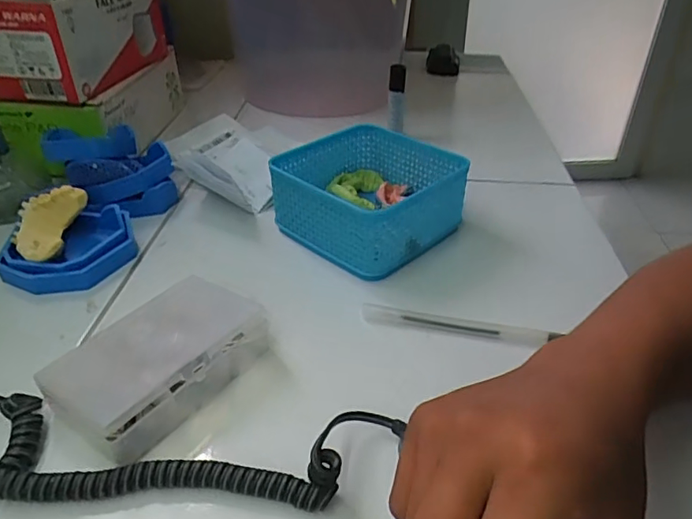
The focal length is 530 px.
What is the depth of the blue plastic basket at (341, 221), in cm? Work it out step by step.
Opposite edges: (272, 199), (465, 199)
Actual size ≈ 17.0 cm
Size in the image = 465 - 272 = 193 px
Depth = focal length · actual size / size in the image = 530 · 17.0 / 193 = 46.7 cm
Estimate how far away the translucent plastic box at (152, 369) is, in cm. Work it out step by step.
Opposite edges: (77, 432), (252, 299)
Actual size ≈ 13.6 cm
Size in the image = √((252 - 77)² + (432 - 299)²) = 220 px
Depth = focal length · actual size / size in the image = 530 · 13.6 / 220 = 32.8 cm
